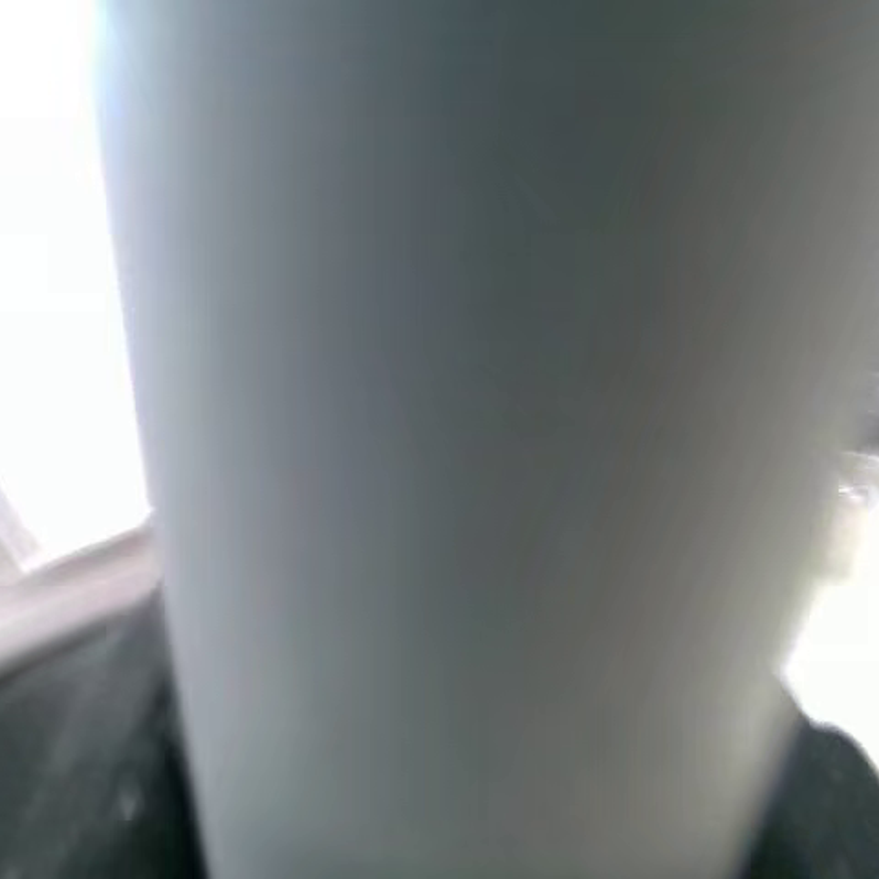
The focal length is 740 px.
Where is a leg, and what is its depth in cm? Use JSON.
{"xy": [486, 440], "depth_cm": 4.6}
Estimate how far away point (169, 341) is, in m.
0.049
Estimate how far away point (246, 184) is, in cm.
4.2
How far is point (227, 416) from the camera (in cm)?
4.9
